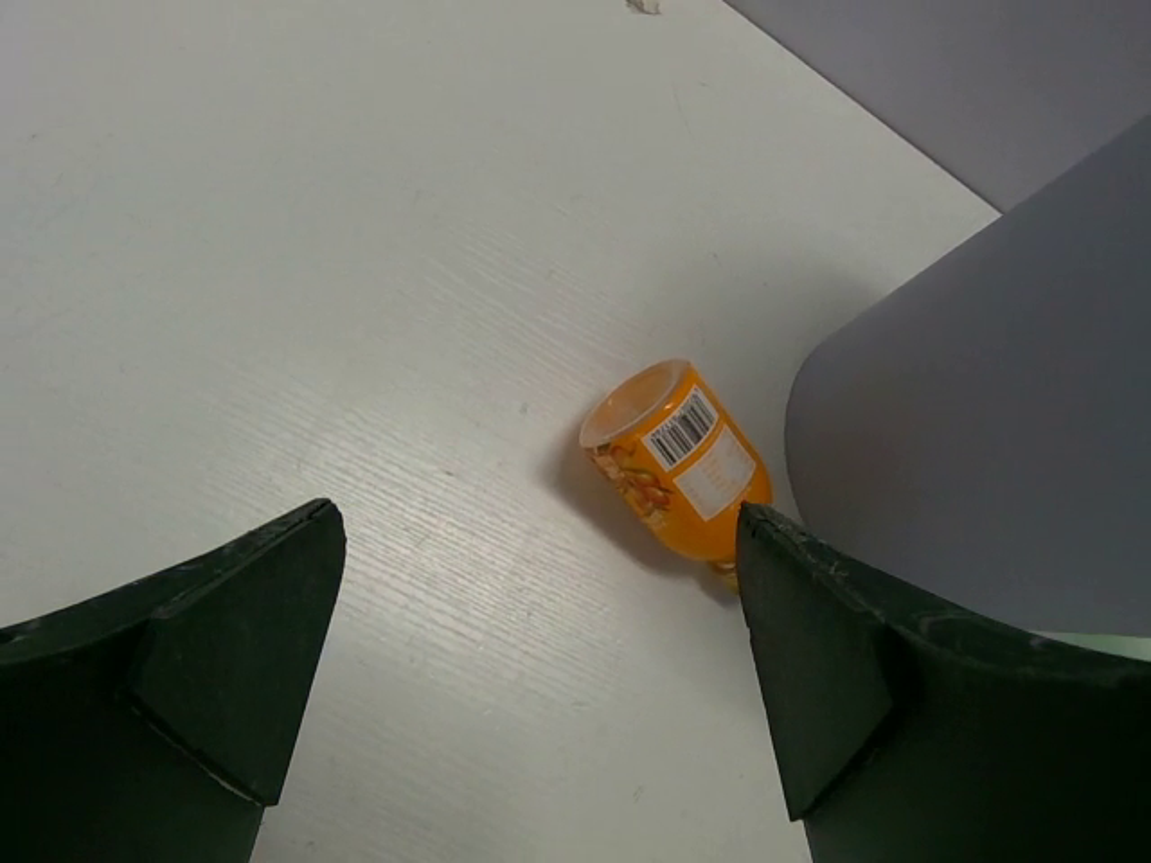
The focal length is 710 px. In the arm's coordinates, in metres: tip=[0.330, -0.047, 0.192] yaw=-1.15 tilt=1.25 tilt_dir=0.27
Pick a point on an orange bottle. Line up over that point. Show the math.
Orange bottle: pixel (660, 435)
Spot straight below the gripper: (387, 602)
Offset right in the image ~ 0.098 m
Offset up in the image ~ 0.068 m
Image right, in the arm's axes = (cos(yaw), sin(yaw)) = (cos(-1.15), sin(-1.15)) = (0.408, -0.913)
Image up, in the arm's axes = (-sin(yaw), cos(yaw)) = (0.913, 0.408)
Move = offset right * image right + offset up * image up = 0.098 * (0.408, -0.913) + 0.068 * (0.913, 0.408) = (0.102, -0.062) m
Target = tip + move = (0.330, -0.047) + (0.102, -0.062) = (0.432, -0.109) m
Length of the move = sqrt(0.102**2 + (-0.062)**2) = 0.119 m
Lined up before the move (within 0.02 m)? 0.119 >= 0.02, so no
